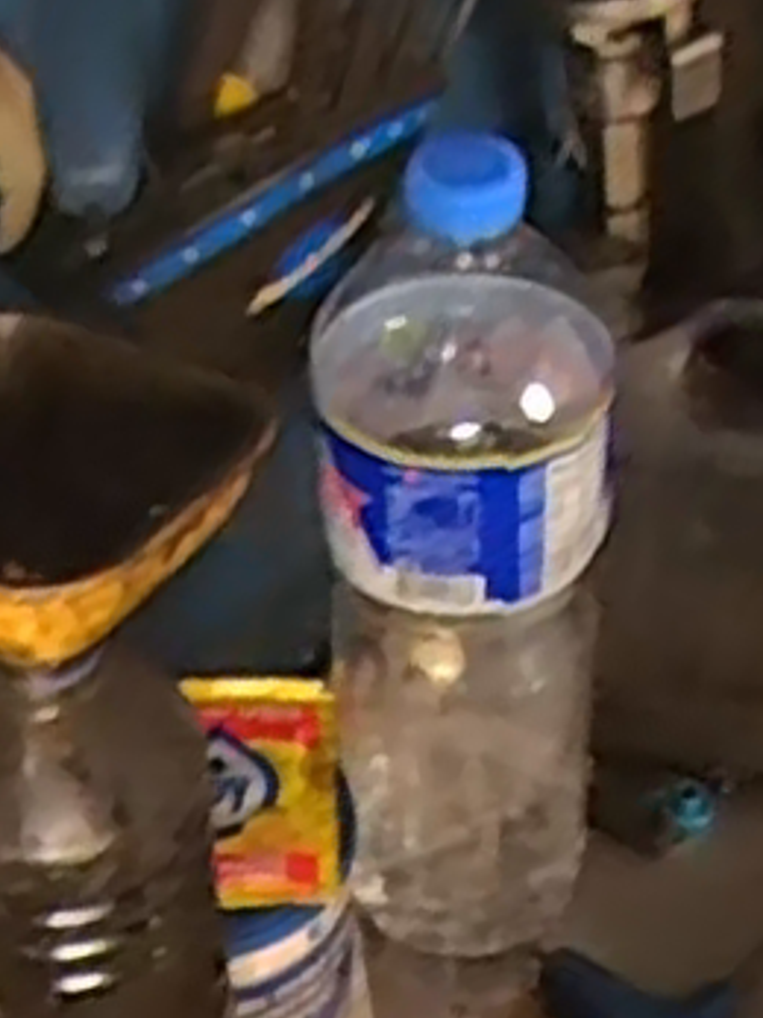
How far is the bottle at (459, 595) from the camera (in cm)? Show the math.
Opposite edges: (459, 128), (459, 960)
True size ≈ 26.7 cm
Apparent size = 960 - 128 = 832 px
Focal length ≈ 1920 px
Distance = focal length · true size / apparent size = 1920 · 26.7 / 832 = 61.6 cm
